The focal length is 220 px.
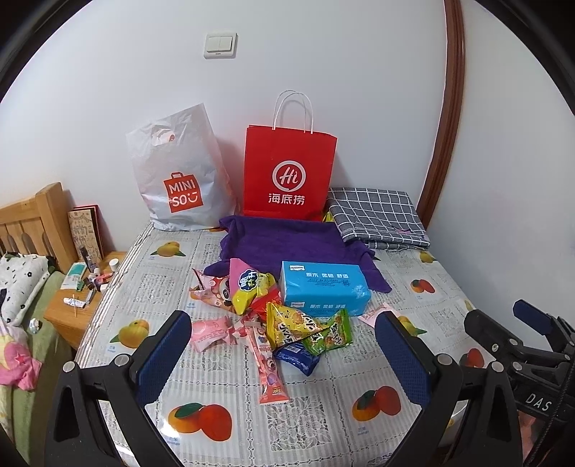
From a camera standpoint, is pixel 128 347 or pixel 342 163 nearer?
pixel 128 347

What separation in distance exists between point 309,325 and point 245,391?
0.13 meters

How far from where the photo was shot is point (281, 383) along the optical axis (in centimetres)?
25.7

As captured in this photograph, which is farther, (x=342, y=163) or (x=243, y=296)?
(x=342, y=163)

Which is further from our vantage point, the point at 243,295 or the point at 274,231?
the point at 274,231

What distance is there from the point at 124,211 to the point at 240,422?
2.445ft

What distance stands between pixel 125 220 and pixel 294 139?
2.094 ft

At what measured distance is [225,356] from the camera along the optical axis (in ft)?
0.95

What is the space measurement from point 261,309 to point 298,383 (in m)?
0.12

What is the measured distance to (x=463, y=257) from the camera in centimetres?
59.0

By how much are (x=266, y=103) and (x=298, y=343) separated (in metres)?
0.59

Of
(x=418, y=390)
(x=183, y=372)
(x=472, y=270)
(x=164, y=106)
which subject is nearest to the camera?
(x=418, y=390)

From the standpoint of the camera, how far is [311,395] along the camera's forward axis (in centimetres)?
25.5

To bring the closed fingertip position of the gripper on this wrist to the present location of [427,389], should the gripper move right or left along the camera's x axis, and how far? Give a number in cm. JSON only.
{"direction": "right", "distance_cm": 5.1}

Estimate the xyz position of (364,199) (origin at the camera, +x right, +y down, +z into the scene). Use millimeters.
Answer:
(270, -163, 681)

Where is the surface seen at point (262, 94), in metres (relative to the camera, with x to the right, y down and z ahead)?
(-0.057, -0.431, 0.501)

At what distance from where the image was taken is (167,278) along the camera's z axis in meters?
0.41

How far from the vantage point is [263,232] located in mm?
582

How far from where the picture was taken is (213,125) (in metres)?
0.53

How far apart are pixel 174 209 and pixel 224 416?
47.3 cm

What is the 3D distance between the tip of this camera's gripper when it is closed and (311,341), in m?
0.20

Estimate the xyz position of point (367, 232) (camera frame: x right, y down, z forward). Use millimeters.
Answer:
(226, -44, 559)

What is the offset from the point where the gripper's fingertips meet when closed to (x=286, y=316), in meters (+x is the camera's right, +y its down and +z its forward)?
(0.005, 0.059, 0.170)

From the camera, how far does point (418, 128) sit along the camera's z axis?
590mm

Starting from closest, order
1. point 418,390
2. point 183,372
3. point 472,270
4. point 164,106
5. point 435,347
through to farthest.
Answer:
point 418,390 < point 183,372 < point 435,347 < point 164,106 < point 472,270

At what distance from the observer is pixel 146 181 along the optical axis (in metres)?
0.46

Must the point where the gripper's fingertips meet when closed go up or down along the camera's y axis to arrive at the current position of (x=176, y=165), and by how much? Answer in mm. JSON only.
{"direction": "up", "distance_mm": 228}
